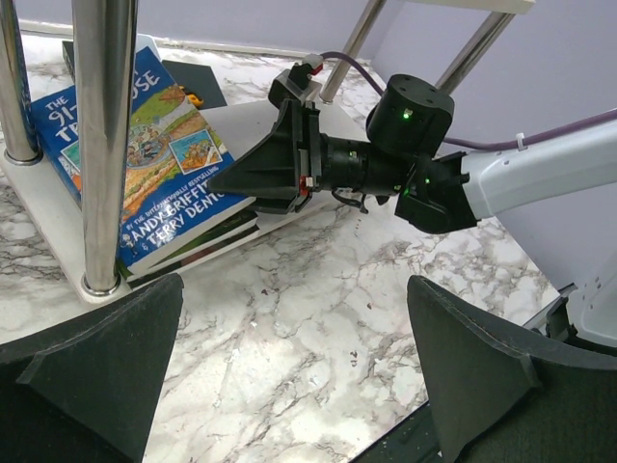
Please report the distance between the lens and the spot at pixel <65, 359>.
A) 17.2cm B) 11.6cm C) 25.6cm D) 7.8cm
D
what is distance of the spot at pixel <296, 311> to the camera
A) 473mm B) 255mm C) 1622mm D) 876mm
A
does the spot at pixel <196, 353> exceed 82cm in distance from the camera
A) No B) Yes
A
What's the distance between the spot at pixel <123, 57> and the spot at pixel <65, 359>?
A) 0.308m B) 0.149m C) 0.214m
B
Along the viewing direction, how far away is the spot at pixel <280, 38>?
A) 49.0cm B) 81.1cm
B
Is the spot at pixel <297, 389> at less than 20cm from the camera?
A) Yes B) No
B
